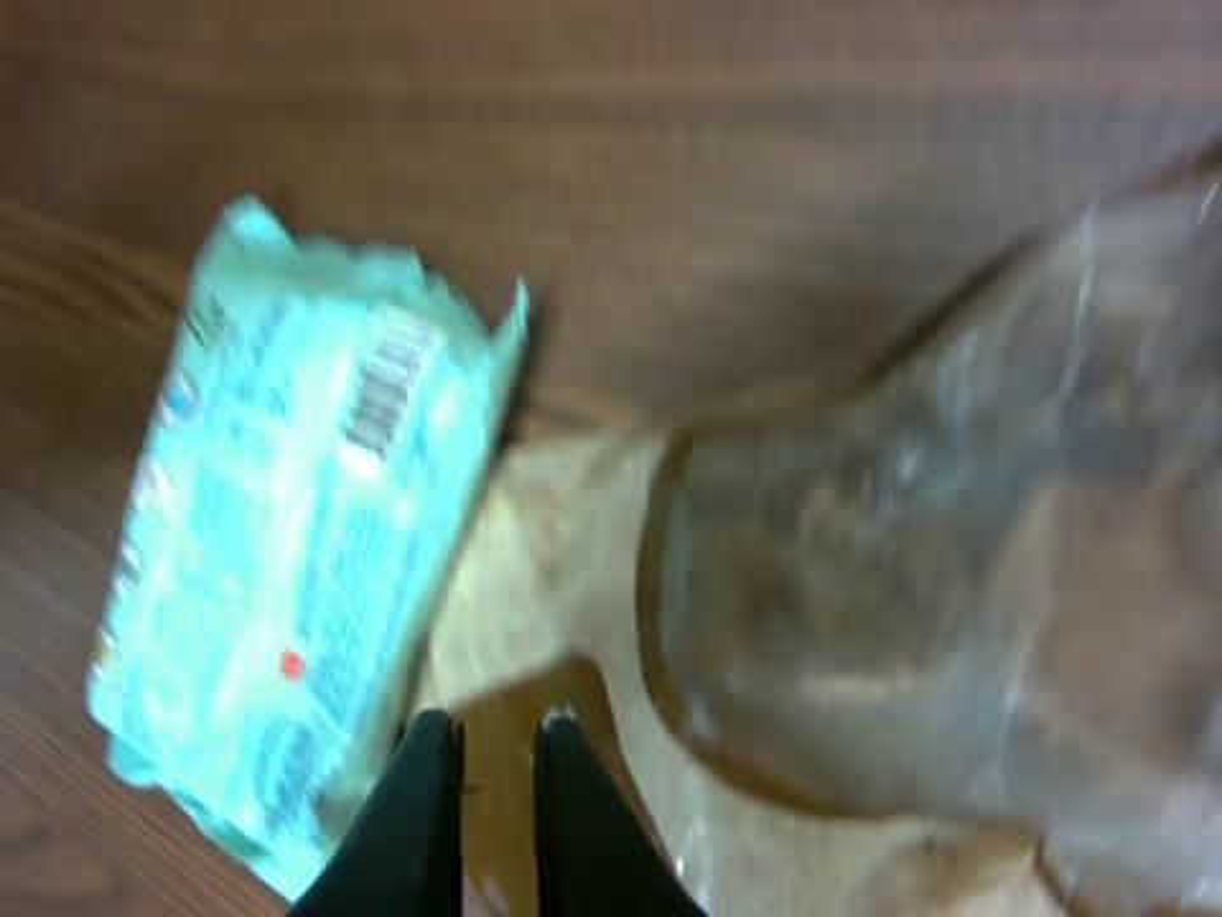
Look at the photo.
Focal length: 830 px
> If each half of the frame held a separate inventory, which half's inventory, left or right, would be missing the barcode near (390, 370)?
right
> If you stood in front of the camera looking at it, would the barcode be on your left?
no
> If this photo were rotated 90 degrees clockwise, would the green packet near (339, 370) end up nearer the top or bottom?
top
